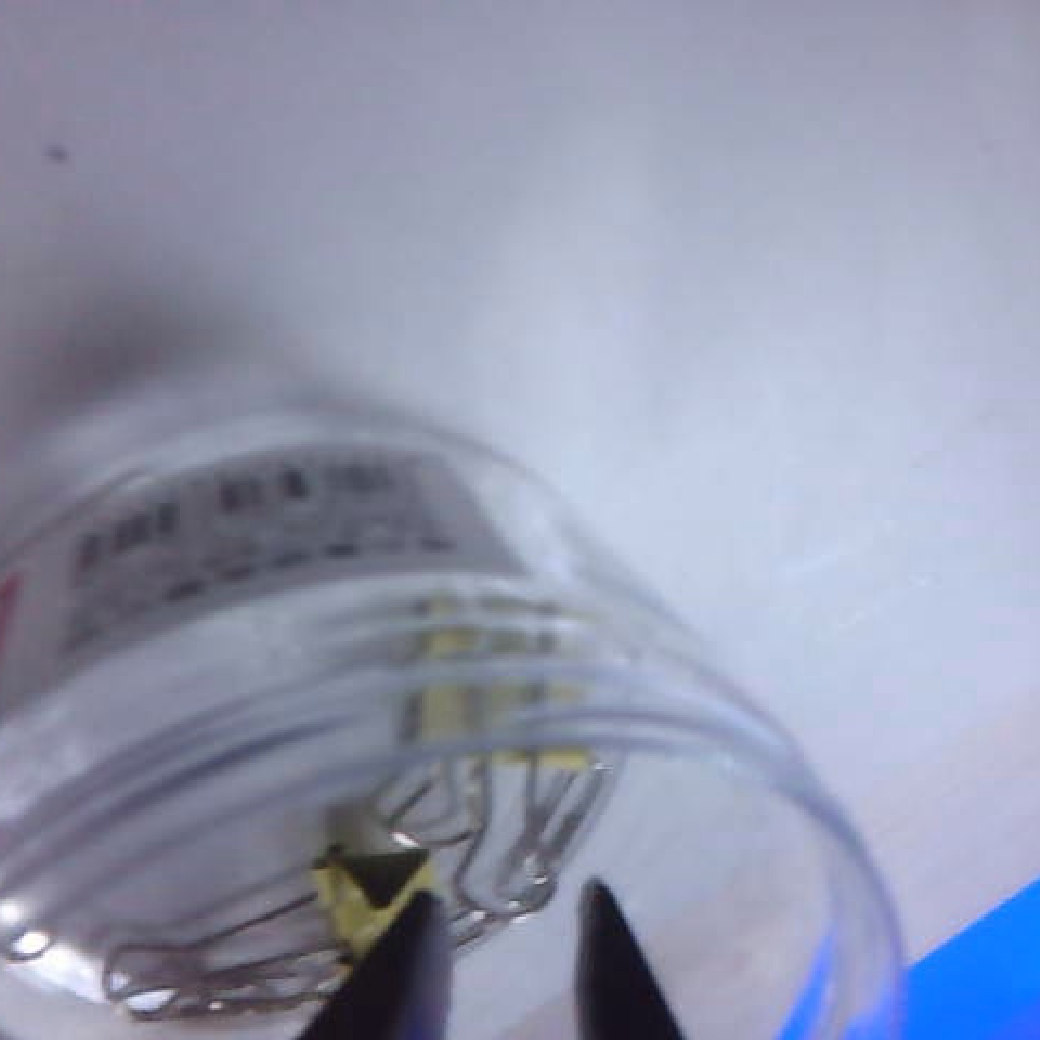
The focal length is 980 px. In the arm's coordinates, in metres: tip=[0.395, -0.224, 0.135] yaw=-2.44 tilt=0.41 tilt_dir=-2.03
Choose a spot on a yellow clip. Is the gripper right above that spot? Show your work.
Yellow clip: pixel (367, 893)
Where the gripper would land: (434, 711)
Error right in the picture ≈ -0.009 m
Error up in the picture ≈ -0.025 m
Picture right, in the arm's axes = (cos(yaw), sin(yaw)) = (cos(-2.44), sin(-2.44)) = (-0.764, -0.645)
Picture up, in the arm's axes = (-sin(yaw), cos(yaw)) = (0.645, -0.764)
Move = error right × picture right + error up × picture up = -0.009 × (-0.764, -0.645) + (-0.025) × (0.645, -0.764) = (-0.009, 0.025) m
Target = tip + move = (0.395, -0.224) + (-0.009, 0.025) = (0.386, -0.199) m
Distance to move = √((-0.009)² + 0.025²) = 0.027 m
Lined up (within 0.02 m)? 0.027 ≥ 0.02, so no
